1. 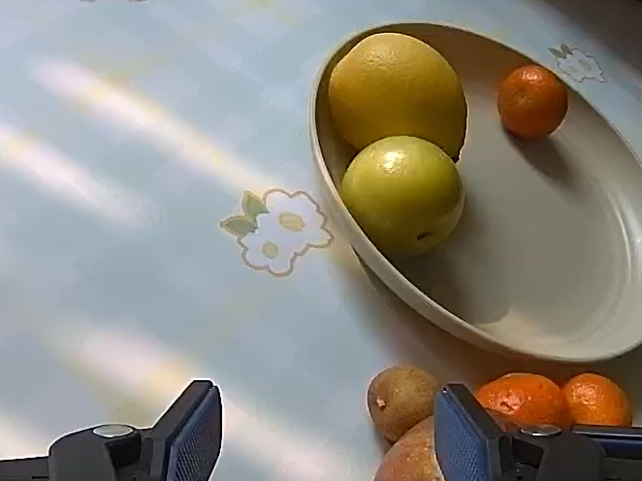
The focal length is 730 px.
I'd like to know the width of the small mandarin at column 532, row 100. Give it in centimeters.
4.0cm
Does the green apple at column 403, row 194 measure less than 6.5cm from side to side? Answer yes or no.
yes
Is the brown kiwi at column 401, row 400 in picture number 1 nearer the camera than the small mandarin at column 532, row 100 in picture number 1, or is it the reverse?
the brown kiwi
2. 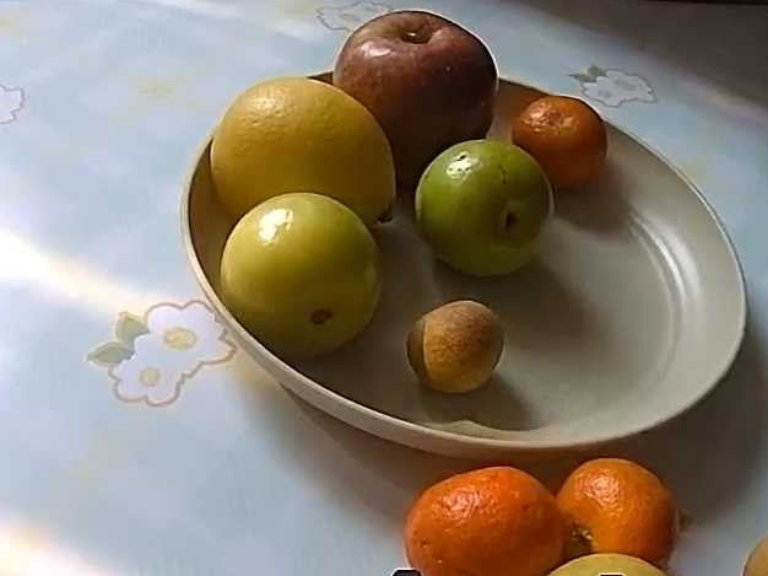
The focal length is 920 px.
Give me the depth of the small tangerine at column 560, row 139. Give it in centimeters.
35.2cm
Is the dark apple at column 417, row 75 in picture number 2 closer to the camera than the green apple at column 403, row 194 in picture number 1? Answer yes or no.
no
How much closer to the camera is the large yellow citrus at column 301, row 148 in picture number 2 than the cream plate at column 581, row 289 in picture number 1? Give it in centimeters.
6.0cm
